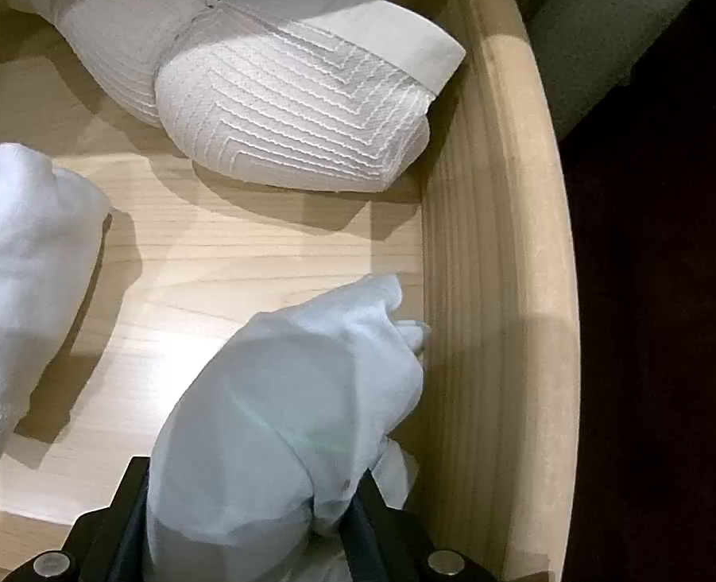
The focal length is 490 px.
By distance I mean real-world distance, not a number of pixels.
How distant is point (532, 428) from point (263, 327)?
5.9cm

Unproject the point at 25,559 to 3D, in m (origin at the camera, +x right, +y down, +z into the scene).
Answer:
(-0.112, 0.093, 0.123)

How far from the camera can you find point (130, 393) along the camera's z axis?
144 mm

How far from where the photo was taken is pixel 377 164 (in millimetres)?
123

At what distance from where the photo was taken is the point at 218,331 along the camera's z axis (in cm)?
15.3

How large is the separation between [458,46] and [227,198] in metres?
0.096

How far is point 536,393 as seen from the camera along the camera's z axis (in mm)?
89

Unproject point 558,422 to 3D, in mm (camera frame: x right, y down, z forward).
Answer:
(39, 23, 86)

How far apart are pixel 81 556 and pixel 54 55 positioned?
0.665 ft

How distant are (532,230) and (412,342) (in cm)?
3.8

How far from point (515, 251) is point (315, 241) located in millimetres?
83

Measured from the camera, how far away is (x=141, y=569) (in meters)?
0.080

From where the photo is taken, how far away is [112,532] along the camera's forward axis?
0.247 feet

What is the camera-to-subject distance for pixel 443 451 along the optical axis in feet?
0.434

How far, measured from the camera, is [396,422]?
10.6cm

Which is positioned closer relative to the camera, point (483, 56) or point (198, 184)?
point (483, 56)

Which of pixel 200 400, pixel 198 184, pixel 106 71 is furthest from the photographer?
pixel 198 184

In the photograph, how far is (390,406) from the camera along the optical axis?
0.103 meters

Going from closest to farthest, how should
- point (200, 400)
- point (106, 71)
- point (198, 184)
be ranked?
point (200, 400) < point (106, 71) < point (198, 184)

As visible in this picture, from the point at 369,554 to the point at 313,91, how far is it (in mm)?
101

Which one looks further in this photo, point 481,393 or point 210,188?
point 210,188

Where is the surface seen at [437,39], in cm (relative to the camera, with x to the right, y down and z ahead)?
(2.0, -5.7, 10.1)

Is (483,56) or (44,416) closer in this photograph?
(483,56)
